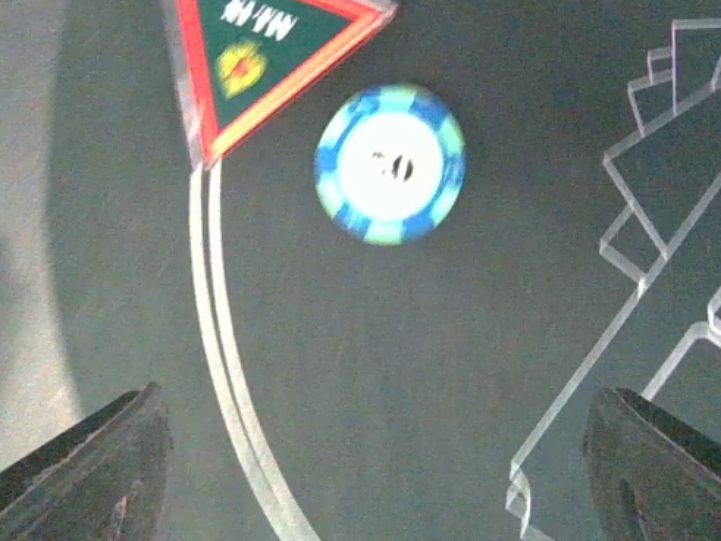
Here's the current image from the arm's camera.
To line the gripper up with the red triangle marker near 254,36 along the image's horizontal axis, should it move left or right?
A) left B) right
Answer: A
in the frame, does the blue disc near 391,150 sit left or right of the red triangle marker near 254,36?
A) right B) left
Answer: A
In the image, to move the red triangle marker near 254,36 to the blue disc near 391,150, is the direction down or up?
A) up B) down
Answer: B
